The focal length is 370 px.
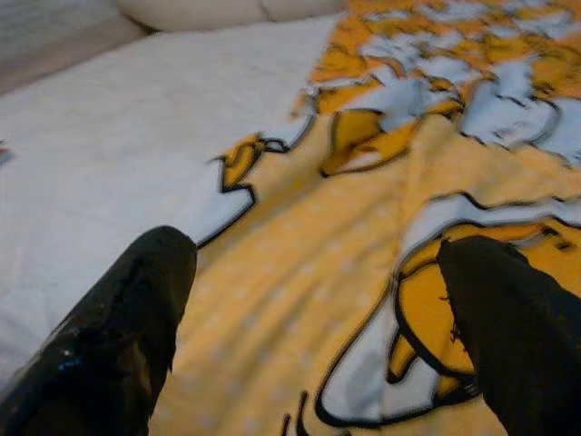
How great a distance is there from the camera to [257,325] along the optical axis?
248 mm

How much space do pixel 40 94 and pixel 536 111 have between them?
956mm

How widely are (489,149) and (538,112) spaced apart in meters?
0.11

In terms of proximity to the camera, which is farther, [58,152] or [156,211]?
[58,152]

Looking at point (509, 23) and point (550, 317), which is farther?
point (509, 23)

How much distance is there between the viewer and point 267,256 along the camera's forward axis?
27.9 centimetres

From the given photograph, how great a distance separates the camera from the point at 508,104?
1.379ft

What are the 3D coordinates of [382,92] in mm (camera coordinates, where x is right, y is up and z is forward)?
(109, 138, 420)

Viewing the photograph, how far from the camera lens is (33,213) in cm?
41.9

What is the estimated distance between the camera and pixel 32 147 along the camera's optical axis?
22.83 inches

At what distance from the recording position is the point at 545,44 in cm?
60.7

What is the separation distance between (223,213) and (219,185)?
0.089 ft

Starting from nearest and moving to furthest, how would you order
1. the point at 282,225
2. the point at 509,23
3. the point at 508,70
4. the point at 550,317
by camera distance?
the point at 550,317 → the point at 282,225 → the point at 508,70 → the point at 509,23

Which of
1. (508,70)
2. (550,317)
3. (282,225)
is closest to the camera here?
(550,317)

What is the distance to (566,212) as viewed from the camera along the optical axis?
270 millimetres

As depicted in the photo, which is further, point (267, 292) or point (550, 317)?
point (267, 292)

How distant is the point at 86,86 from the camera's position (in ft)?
2.76

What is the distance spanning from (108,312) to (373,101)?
38.3 cm

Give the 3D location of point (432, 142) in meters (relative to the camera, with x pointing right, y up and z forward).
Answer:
(0.140, 0.069, 0.356)

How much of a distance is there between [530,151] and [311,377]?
29.0 centimetres

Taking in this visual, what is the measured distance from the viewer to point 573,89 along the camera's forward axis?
17.40 inches

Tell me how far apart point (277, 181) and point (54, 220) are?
10.30 inches

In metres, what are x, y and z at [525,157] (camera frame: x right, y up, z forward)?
(0.217, 0.051, 0.335)
